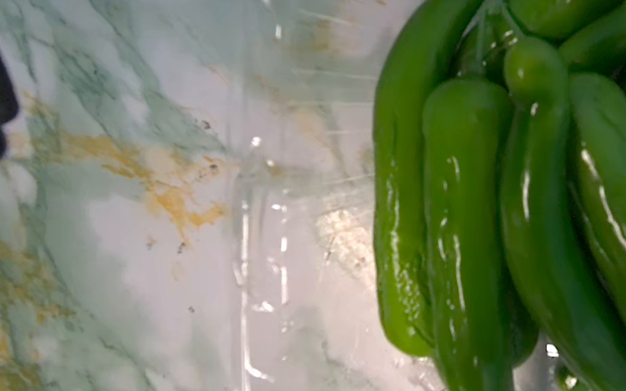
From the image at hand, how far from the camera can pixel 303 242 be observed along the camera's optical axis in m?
0.172

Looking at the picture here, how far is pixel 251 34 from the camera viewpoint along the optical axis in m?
0.171

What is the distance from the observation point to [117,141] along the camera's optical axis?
20.0cm

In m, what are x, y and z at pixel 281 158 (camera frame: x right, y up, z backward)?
(-0.008, 0.011, -0.171)

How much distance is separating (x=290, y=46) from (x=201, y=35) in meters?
0.031

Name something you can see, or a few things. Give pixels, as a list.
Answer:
- open clear container (256,286)

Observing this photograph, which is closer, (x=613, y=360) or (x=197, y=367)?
(x=613, y=360)

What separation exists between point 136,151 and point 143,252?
3.2 cm

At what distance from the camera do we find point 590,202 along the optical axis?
0.286 feet

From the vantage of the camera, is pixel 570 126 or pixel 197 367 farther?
pixel 197 367

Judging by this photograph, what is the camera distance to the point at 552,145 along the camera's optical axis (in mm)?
89

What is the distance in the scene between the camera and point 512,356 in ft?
0.356

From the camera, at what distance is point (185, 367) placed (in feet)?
0.659

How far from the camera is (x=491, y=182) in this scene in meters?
0.099

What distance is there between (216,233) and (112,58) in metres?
0.063

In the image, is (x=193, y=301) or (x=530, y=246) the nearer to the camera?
(x=530, y=246)

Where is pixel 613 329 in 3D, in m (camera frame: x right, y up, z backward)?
(0.061, -0.027, -0.093)
